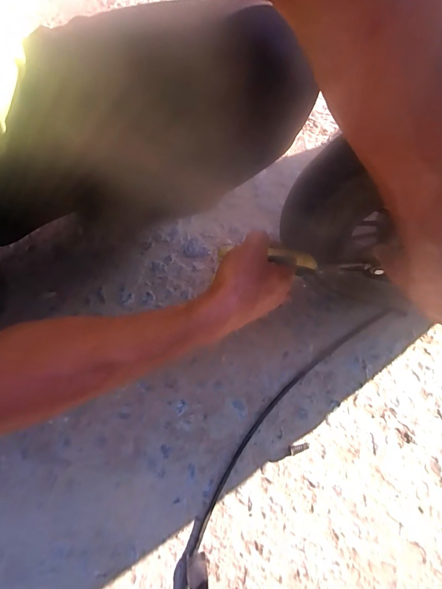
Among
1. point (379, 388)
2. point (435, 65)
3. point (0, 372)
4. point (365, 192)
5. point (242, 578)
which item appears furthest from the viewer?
point (379, 388)

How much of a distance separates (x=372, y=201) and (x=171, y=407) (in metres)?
0.383

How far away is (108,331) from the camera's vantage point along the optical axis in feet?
1.024

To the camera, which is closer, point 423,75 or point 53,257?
point 423,75

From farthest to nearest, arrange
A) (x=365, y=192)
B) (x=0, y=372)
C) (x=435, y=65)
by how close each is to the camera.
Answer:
(x=365, y=192)
(x=0, y=372)
(x=435, y=65)

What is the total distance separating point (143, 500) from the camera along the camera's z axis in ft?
1.544

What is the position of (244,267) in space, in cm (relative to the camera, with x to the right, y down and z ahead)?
(2.4, -3.1, 34.2)

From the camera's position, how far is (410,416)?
1.672 ft

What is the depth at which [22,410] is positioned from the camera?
0.936 feet

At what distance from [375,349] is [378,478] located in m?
0.169

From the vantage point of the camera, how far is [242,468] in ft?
1.592

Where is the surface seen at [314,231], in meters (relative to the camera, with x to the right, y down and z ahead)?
(0.105, -0.075, 0.376)

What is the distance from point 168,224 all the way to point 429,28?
1.703 ft

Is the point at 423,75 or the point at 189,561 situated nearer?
the point at 423,75

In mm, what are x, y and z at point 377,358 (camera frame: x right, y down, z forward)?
(238, 91, 541)

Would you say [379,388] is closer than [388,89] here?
No

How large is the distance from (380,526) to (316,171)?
0.437 m

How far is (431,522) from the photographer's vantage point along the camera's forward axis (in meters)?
0.467

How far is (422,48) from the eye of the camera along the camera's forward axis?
128mm

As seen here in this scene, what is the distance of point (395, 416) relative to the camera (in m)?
0.510

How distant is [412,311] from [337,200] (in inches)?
12.15

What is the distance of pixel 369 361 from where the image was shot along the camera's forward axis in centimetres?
53.9

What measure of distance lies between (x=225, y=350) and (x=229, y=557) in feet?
0.794
